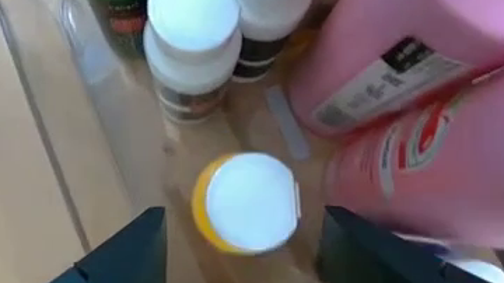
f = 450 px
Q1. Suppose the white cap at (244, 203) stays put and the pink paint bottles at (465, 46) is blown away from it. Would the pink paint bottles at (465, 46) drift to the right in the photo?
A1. yes

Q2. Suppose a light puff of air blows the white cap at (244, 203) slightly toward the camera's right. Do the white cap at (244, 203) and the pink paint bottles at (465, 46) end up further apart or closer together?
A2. closer together

